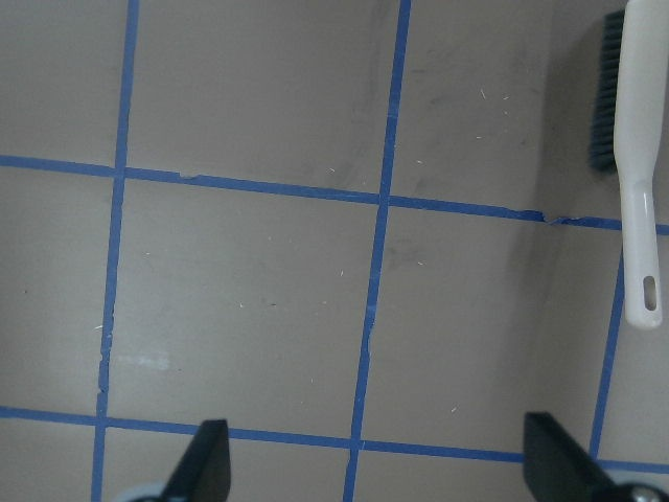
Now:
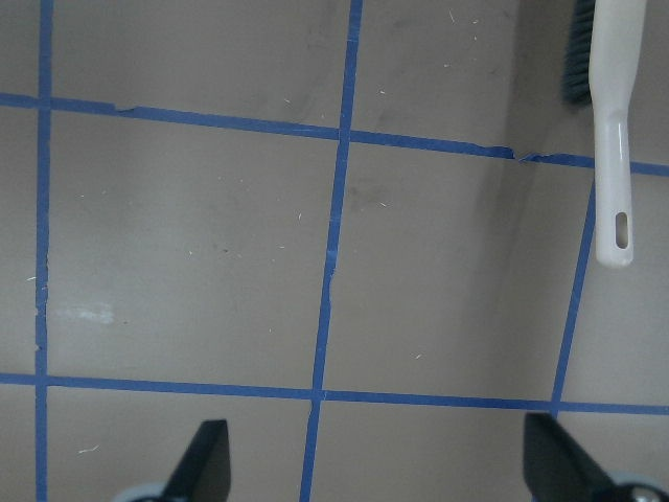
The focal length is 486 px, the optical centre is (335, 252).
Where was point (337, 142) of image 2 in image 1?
[377, 206]
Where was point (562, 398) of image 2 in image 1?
[599, 456]
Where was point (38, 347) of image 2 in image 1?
[100, 390]
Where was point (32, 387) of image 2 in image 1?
[93, 428]
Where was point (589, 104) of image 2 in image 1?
[614, 172]
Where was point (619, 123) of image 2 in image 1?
[644, 192]
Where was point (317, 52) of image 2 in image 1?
[360, 127]
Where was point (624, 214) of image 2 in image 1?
[652, 278]
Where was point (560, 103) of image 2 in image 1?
[588, 170]
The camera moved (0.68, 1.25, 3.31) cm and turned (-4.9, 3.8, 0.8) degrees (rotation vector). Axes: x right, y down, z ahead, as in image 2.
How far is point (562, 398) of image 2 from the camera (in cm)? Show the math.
In image 1: (599, 456)
Lens distortion: small
Corrected for the turn = (599, 456) rotated by (4.9, -3.8, -0.8) degrees = (554, 400)
Shift in x = 554 - 562 = -8 px, too small to triangulate
Depth: about 48.1 cm
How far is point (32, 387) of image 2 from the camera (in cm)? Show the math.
In image 1: (93, 428)
Lens distortion: small
Corrected for the turn = (93, 428) rotated by (4.9, -3.8, -0.8) degrees = (61, 391)
Shift in x = 61 - 32 = 29 px
Pixels from centre = 61 - 335 = -274 px
Depth = (focal length * move right - pixels from centre * move ahead) / shift = (486 * 0.68 - (-274) * 3.31) / 29 = (330.48 - (-906.94)) / 29 = 1237.42 / 29 = 42.7 cm
